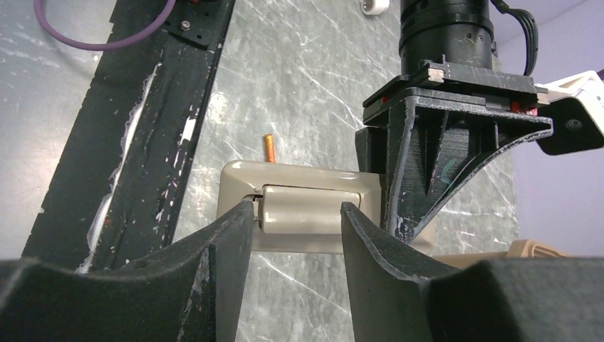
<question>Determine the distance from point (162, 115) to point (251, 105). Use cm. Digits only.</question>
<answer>11.9</answer>
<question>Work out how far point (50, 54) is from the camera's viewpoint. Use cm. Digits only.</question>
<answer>32.9</answer>
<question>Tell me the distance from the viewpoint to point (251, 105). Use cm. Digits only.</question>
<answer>43.6</answer>
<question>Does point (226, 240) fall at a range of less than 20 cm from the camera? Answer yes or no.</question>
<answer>yes</answer>
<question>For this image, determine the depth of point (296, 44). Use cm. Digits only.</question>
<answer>50.2</answer>
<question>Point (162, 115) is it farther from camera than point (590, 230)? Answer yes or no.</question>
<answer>no</answer>
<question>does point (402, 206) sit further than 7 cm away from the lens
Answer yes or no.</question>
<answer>yes</answer>
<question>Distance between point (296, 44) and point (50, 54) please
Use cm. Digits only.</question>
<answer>32.1</answer>
